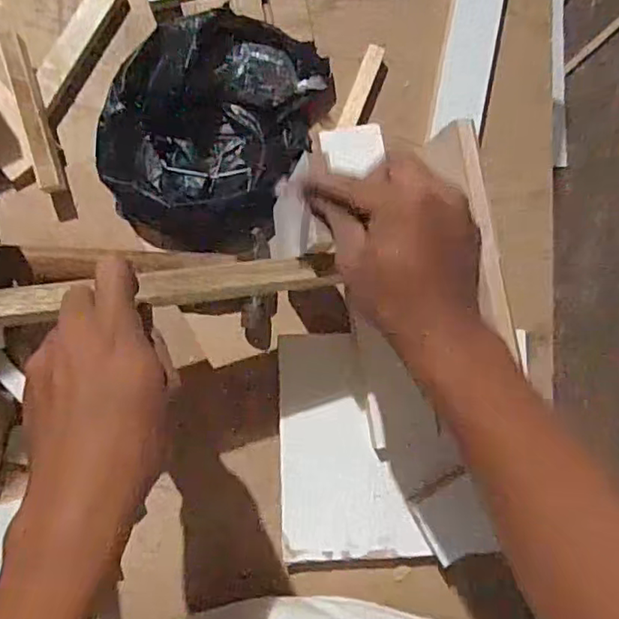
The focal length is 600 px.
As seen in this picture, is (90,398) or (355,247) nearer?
(90,398)

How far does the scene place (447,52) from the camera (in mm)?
582

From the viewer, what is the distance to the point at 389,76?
1.923ft

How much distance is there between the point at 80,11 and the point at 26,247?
229 mm

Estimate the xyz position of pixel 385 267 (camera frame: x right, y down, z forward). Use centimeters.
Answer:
(4.4, -2.4, 34.8)

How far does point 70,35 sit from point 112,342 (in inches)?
15.03

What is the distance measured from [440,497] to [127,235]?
37.6 centimetres

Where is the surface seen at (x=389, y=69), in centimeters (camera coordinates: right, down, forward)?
(8.0, -23.8, 58.7)

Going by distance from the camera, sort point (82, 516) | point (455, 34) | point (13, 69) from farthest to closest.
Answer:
1. point (455, 34)
2. point (13, 69)
3. point (82, 516)

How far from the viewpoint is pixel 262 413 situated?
1.892 feet

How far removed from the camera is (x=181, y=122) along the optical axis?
1.760 feet

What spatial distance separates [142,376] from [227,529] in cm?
31.5

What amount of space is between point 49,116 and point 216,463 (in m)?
0.359

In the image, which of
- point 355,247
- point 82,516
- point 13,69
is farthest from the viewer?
point 13,69

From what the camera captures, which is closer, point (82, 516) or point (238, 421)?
point (82, 516)

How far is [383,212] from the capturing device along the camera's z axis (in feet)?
1.138

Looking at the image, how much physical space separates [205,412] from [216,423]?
0.049 feet

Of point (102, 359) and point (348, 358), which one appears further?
point (348, 358)

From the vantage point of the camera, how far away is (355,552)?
56.8 centimetres

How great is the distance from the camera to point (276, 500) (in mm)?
573

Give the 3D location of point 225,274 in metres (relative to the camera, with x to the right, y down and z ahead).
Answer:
(-0.061, -0.026, 0.431)

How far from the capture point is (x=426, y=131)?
580mm

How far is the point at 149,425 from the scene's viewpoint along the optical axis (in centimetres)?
31.5
